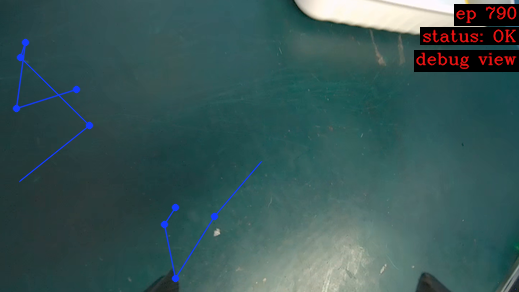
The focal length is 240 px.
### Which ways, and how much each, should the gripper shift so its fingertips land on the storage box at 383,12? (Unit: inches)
4.5 right, then 3.2 up, then 11.2 forward

